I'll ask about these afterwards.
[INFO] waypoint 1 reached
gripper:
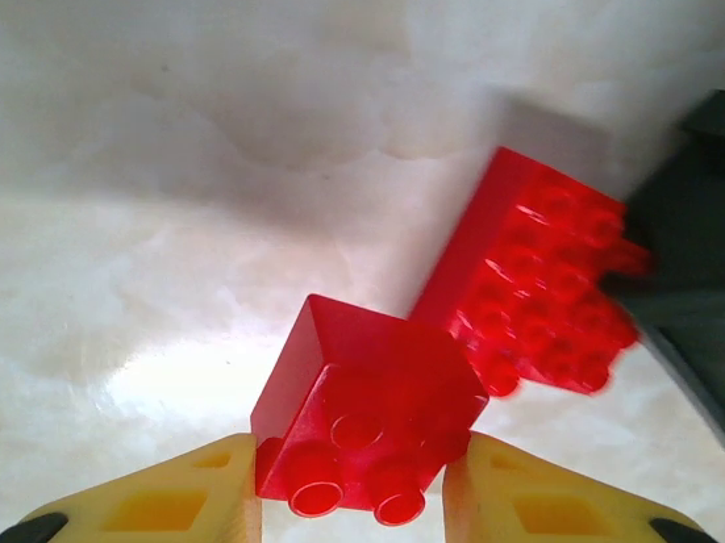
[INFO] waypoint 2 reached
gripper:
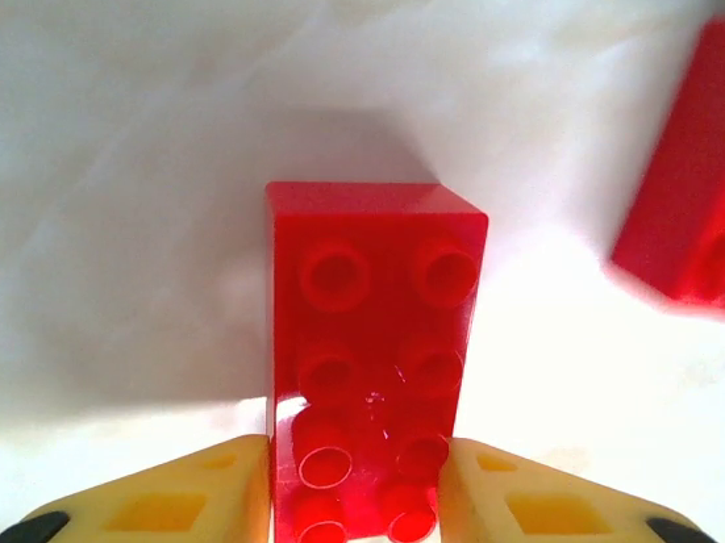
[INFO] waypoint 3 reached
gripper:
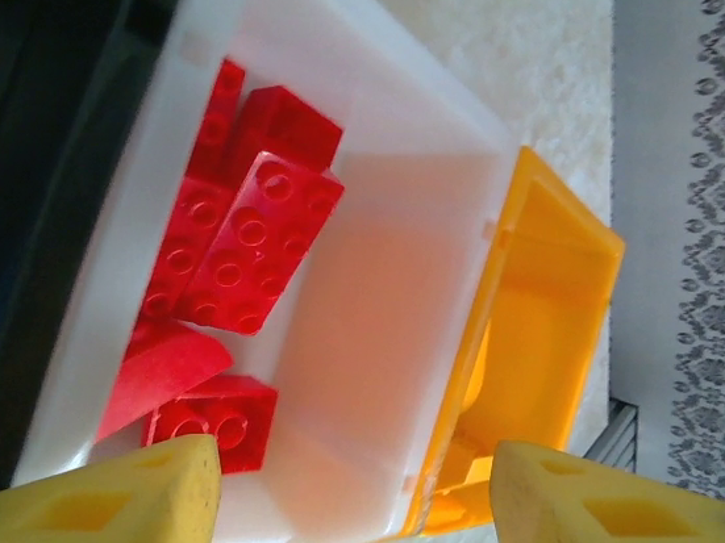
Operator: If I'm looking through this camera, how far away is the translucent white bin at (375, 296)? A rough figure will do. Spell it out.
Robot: twenty centimetres
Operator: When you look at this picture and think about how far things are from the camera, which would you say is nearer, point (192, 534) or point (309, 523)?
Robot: point (192, 534)
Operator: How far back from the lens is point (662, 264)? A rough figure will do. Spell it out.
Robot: forty-nine centimetres
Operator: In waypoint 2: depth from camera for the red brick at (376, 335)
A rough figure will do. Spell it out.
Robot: eight centimetres
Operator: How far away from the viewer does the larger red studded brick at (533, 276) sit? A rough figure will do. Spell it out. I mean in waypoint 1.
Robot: thirteen centimetres
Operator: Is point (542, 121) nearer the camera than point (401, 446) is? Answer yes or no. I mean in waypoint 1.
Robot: no
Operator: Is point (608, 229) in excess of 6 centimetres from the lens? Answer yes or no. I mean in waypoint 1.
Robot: yes
